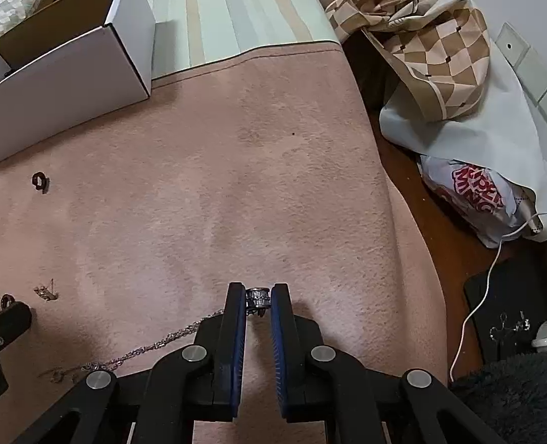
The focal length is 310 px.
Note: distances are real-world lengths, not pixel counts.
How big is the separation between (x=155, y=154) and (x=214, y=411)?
0.159 metres

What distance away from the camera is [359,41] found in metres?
0.546

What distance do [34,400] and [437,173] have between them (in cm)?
65.8

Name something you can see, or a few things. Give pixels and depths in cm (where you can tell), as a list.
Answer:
- printed bag (472,193): 45.4 cm
- pink blanket (209,183): 17.1 cm
- box (58,98): 16.9 cm
- chain necklace (159,342)

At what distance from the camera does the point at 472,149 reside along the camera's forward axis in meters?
0.474

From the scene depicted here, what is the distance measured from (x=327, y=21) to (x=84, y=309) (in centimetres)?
28.0

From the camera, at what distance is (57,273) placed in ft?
0.514

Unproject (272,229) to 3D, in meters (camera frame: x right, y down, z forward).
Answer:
(-0.001, 0.004, 0.158)

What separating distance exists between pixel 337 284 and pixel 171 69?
195 mm

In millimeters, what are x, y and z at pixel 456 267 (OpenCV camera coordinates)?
(382, 97, 563)

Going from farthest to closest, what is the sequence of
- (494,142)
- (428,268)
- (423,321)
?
(494,142) > (428,268) > (423,321)

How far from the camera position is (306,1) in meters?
0.233

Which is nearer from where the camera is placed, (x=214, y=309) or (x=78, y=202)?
(x=214, y=309)

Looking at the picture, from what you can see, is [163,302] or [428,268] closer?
[163,302]

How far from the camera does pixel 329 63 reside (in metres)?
0.201

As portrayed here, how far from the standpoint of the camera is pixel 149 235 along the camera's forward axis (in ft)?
0.530

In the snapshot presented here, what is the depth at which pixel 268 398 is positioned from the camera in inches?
5.01

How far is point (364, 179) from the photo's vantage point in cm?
16.6
